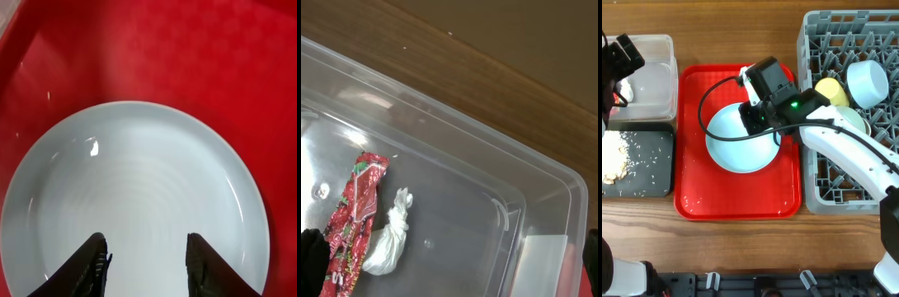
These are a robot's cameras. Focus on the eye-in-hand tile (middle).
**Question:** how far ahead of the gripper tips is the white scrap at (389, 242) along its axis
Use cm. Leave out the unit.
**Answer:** 10.9

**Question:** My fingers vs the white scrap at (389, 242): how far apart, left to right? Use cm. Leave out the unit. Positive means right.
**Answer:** -6.1

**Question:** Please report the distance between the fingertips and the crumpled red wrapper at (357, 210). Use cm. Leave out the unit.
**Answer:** 18.0

